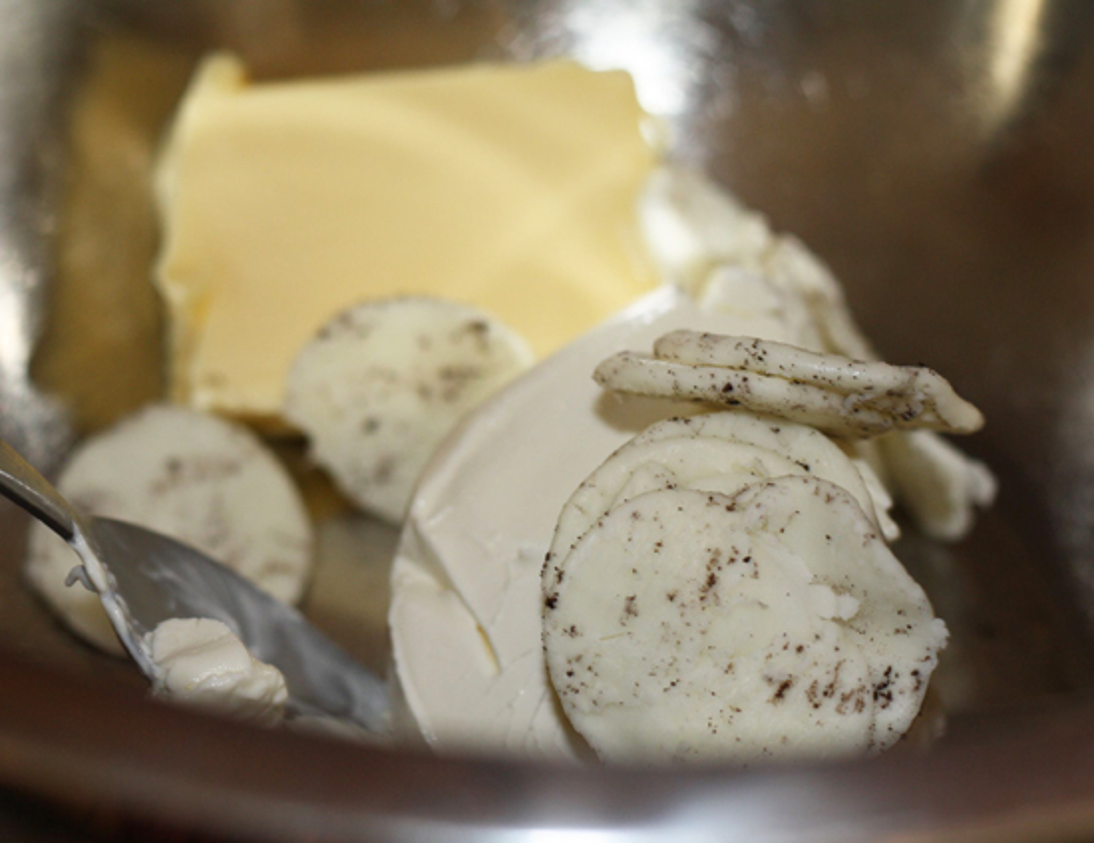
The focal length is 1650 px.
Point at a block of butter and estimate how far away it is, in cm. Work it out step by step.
Pixel: (390, 211)
Edges: (160, 255), (657, 156)
Span in pixels = √((657 − 160)² + (255 − 156)²) = 507 px
Actual span ≈ 8.5 cm
Depth = focal length × actual span / span in pixels = 1650 × 8.5 / 507 = 27.7 cm
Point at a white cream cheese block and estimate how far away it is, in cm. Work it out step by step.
Pixel: (510, 539)
Edges: (430, 742), (661, 289)
Span in pixels = √((661 − 430)² + (742 − 289)²) = 508 px
Actual span ≈ 6.2 cm
Depth = focal length × actual span / span in pixels = 1650 × 6.2 / 508 = 20.1 cm
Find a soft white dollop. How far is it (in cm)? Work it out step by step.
Pixel: (213, 671)
Edges: (148, 635), (283, 708)
Span in pixels = √((283 − 148)² + (708 − 635)²) = 153 px
Actual span ≈ 1.7 cm
Depth = focal length × actual span / span in pixels = 1650 × 1.7 / 153 = 18.3 cm
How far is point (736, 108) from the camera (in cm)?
30.6
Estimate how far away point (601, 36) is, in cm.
31.3
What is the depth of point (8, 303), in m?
0.271
